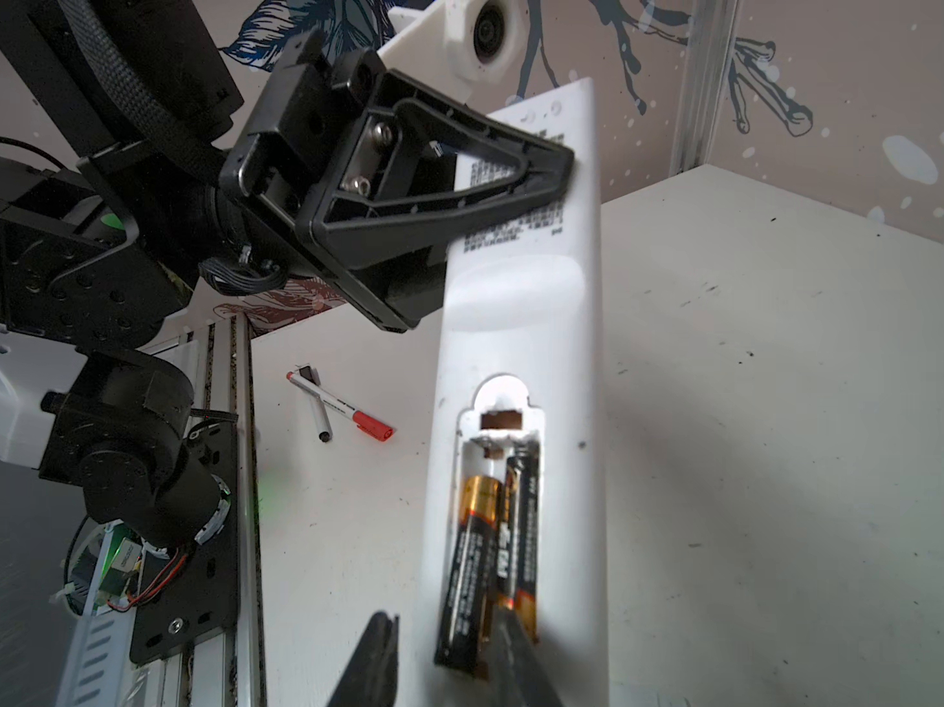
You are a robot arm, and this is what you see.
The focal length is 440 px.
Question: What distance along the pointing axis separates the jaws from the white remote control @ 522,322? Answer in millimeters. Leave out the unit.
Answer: 56

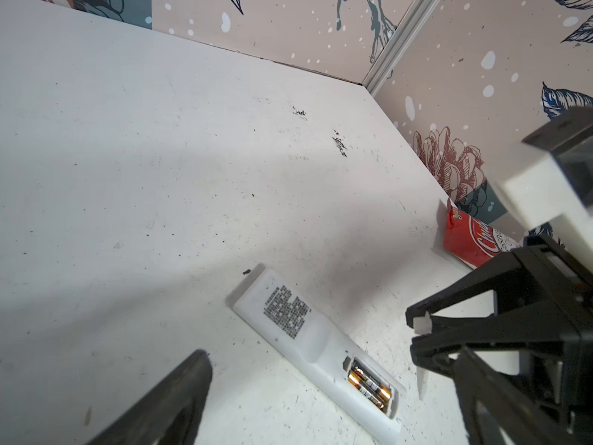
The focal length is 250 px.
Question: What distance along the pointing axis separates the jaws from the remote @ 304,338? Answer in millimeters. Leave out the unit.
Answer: 90

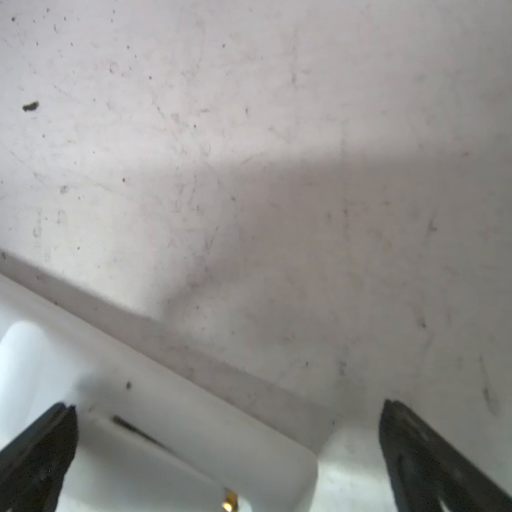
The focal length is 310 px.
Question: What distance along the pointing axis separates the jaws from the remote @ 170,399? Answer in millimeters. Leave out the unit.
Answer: 9

